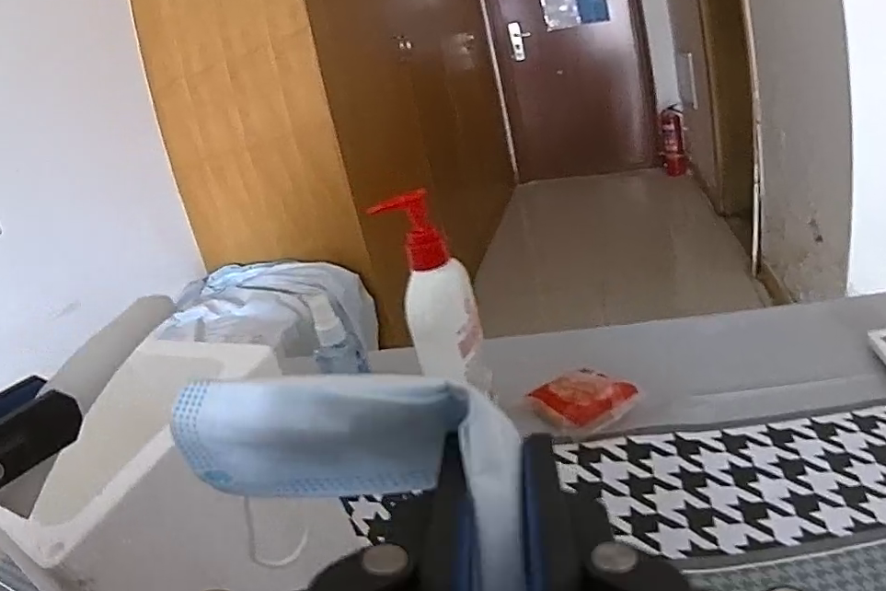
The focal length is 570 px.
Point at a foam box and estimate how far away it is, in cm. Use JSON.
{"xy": [165, 460], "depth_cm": 21.5}
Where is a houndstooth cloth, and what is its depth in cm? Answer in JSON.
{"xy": [772, 488], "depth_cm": 32.8}
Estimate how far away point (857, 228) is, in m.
1.16
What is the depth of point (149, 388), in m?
0.33
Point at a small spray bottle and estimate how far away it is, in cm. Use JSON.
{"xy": [330, 336], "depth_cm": 44.2}
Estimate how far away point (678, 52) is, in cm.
311.1
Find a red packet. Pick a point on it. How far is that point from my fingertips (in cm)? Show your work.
Where the fingertips would meet: pixel (500, 459), depth ≈ 12.9 cm
Red packet: pixel (583, 396), depth ≈ 42.4 cm
Ahead = object depth − fingertip depth = 42.4 − 12.9 = 29.5 cm
Right of the fingertips ≈ 6.6 cm
Down from the fingertips ≈ 3.4 cm
Straight-line distance = √(ahead² + right² + down²) = √(29.5² + 6.6² + 3.4²) = 30.4 cm
